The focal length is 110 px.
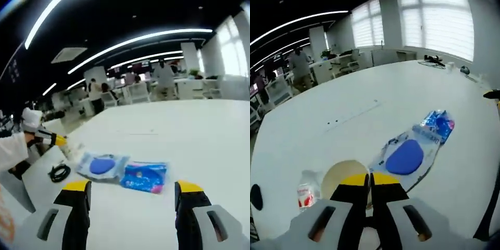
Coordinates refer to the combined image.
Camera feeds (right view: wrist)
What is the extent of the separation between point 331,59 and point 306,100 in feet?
8.74

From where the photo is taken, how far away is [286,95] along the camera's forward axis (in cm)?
161.0

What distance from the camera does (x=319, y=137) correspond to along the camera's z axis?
13.71 inches

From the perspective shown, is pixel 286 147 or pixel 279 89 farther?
pixel 279 89

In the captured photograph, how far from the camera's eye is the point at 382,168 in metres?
0.24

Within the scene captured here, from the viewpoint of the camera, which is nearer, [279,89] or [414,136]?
[414,136]

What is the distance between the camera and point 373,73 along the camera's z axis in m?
0.84

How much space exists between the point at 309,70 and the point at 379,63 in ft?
5.70

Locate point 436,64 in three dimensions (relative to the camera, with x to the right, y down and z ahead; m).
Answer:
(0.813, -0.781, 1.124)

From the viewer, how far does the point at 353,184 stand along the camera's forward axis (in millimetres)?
86

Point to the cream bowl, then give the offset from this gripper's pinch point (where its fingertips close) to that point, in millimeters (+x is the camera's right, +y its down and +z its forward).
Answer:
[343,174], offset (-30, 13, 0)

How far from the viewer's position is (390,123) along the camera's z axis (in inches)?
14.78

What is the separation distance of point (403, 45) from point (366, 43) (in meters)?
1.66

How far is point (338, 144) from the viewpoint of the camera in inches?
12.67

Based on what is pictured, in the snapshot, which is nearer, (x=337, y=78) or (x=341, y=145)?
(x=341, y=145)

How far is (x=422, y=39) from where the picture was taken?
1722 millimetres

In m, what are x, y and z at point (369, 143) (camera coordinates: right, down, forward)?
(-0.016, 0.053, 0.320)

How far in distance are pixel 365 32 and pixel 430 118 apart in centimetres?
409.4
